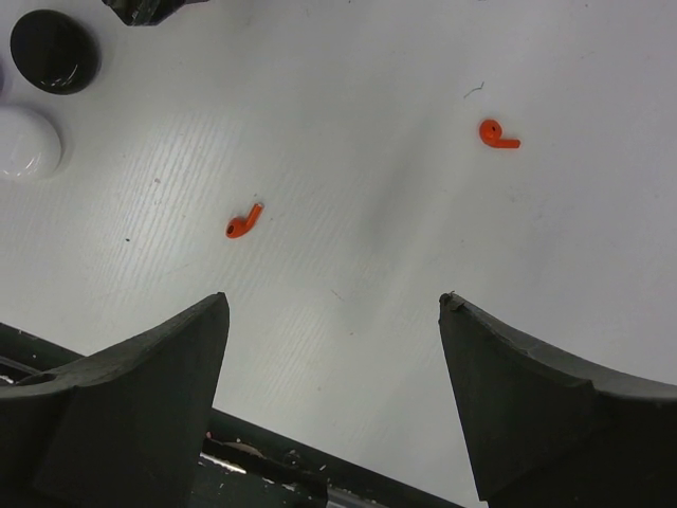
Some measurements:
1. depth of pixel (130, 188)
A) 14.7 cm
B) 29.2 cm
B
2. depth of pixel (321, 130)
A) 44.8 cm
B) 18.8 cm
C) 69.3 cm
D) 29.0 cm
D
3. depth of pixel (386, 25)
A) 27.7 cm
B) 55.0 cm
A
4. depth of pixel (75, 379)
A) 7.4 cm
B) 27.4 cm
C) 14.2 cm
A
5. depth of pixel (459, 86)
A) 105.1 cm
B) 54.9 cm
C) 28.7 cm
C
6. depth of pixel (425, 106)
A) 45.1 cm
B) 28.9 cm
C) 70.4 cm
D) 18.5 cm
B
